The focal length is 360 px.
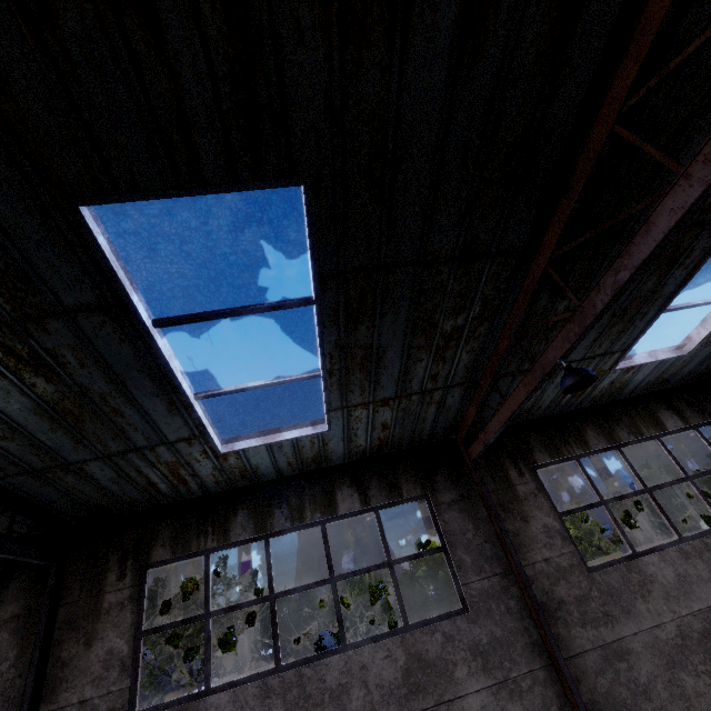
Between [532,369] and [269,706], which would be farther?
[269,706]

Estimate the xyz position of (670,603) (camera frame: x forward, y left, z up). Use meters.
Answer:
(6.41, -5.68, -4.47)

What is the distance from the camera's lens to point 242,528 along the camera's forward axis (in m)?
6.89

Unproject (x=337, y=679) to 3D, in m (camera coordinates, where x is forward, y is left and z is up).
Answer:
(5.66, 0.29, -5.16)

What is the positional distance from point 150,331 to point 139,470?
3.30 m

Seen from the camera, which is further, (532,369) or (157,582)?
(157,582)

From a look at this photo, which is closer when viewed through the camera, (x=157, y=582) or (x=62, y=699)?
(x=62, y=699)

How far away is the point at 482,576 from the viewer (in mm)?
6559

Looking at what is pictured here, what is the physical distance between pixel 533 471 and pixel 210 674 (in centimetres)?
702

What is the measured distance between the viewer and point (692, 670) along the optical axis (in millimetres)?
5871

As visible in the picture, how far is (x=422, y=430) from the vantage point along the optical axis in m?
7.50

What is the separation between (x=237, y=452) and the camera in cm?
636

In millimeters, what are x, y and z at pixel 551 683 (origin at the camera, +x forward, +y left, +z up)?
(5715, -3152, -5277)

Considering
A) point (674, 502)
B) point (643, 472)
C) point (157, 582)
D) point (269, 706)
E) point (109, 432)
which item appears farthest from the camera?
point (643, 472)

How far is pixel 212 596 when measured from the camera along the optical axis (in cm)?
2084

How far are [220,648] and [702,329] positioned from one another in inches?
1051

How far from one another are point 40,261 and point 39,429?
9.03ft

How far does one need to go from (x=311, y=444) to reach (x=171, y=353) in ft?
10.6

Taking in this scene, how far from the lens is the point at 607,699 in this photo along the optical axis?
18.5ft

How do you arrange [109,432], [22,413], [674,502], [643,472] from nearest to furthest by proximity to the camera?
[22,413] < [109,432] < [674,502] < [643,472]

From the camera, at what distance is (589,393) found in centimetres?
820

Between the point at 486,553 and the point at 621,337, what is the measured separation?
15.8 feet

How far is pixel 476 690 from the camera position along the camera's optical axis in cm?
564
